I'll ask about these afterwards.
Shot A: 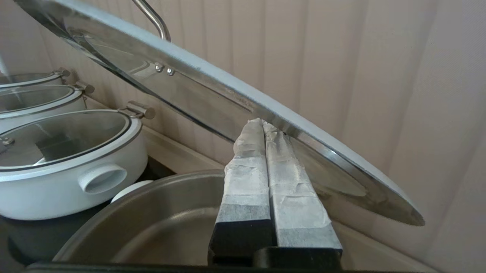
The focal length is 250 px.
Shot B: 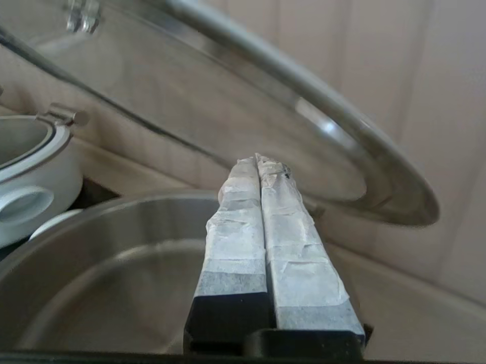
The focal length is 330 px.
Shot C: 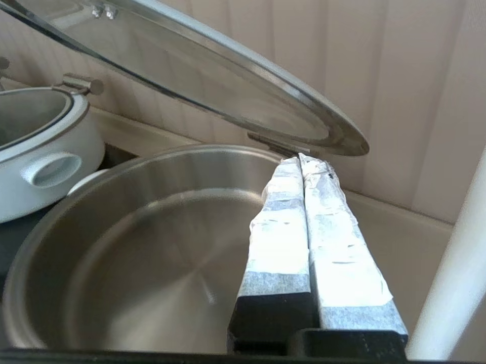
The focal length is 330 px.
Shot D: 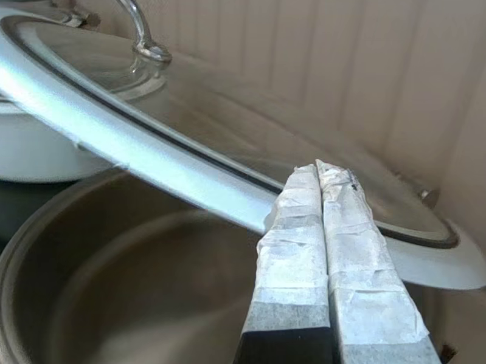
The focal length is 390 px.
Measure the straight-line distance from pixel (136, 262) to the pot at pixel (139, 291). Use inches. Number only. 1.2
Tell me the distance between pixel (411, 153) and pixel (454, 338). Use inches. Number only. 7.7
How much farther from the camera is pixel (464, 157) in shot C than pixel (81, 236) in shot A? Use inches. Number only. 2.1
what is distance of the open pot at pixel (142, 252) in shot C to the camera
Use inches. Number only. 17.1
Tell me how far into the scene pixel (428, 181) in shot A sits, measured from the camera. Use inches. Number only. 11.7
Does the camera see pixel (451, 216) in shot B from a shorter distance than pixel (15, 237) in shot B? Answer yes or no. Yes
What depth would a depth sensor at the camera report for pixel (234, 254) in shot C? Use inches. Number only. 16.8
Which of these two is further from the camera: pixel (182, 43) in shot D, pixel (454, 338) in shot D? pixel (182, 43) in shot D
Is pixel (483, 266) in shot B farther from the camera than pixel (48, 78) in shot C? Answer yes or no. No
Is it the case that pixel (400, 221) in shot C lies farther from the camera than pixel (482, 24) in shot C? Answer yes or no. Yes
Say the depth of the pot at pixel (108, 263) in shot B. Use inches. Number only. 14.7
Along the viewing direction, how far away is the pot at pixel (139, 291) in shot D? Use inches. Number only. 14.8
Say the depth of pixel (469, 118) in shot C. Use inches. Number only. 12.6
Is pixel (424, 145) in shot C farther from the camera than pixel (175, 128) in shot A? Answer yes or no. No
